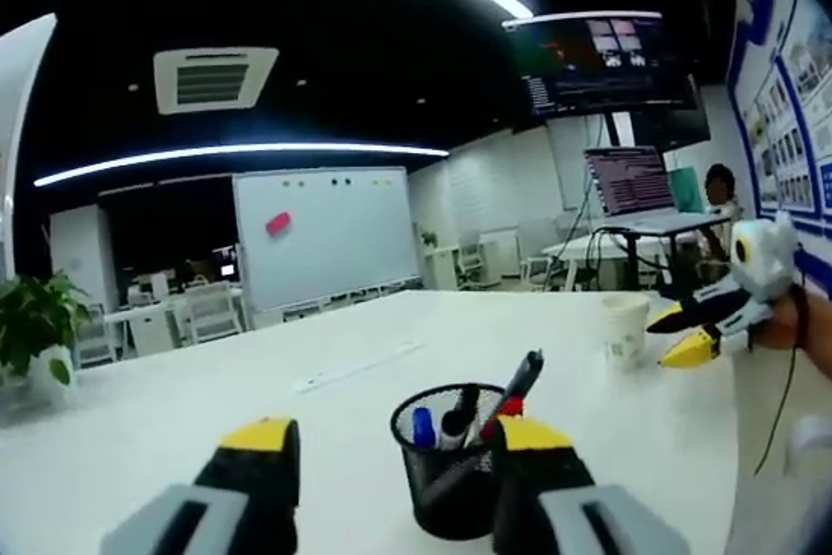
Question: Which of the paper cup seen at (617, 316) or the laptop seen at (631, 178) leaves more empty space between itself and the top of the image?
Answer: the paper cup

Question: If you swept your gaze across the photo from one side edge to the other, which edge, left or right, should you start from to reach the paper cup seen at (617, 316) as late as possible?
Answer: left

